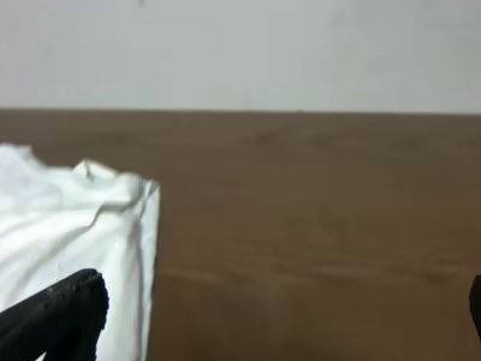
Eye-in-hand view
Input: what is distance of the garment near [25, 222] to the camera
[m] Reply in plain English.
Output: The camera is 0.307 meters from the garment near [25, 222].
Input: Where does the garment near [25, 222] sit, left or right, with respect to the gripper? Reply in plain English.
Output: Going by the photo, left.
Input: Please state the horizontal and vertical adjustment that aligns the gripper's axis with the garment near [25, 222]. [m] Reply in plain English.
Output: The sideways and vertical offset from the gripper's axis to the garment near [25, 222] is 0.210 meters left and 0.113 meters down.
